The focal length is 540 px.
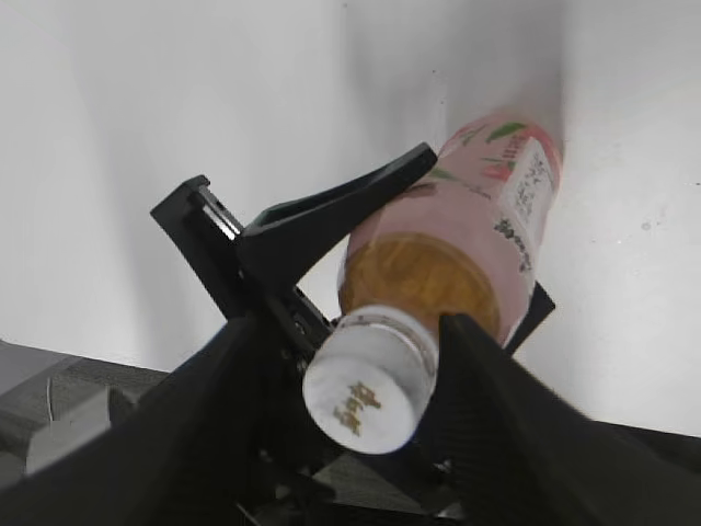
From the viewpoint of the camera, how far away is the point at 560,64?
284mm

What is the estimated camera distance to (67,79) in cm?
45.6

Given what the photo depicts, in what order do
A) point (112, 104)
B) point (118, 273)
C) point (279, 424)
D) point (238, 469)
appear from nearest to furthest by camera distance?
point (238, 469) → point (279, 424) → point (112, 104) → point (118, 273)

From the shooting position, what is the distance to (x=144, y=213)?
1.542 feet

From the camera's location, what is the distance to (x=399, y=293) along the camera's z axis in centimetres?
15.7

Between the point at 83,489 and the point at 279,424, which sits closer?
the point at 83,489

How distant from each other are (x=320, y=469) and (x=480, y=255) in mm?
106

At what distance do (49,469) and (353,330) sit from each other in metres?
0.083

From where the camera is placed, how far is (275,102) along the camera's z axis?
0.371m

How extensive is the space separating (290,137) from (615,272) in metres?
0.223

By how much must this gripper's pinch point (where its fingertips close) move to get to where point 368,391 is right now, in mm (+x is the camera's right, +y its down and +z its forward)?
(5, 11, 10)

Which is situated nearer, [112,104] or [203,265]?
[203,265]

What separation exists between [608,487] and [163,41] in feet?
1.354

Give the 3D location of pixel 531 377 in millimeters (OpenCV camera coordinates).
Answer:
(30, 22, 90)

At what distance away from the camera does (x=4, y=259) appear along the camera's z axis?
1.972 ft

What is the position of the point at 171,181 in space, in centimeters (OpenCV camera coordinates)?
(-14.9, -5.0, 44.1)

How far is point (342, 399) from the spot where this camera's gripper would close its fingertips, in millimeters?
19

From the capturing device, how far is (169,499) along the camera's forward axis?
6.5cm

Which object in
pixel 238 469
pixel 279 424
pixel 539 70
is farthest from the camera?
pixel 539 70

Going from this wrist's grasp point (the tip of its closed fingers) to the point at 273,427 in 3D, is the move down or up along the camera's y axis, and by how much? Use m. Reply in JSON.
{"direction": "down", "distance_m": 0.041}

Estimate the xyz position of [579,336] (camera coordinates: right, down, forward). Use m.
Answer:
(0.139, 0.058, 0.331)

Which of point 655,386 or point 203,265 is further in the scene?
point 655,386

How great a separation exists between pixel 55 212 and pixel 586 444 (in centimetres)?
56.1

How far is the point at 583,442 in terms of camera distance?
7.2 cm

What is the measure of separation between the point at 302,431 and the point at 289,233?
73 millimetres

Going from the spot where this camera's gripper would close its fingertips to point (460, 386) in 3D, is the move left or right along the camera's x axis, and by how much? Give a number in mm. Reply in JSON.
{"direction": "right", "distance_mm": 21}

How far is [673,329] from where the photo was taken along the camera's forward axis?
30.5cm
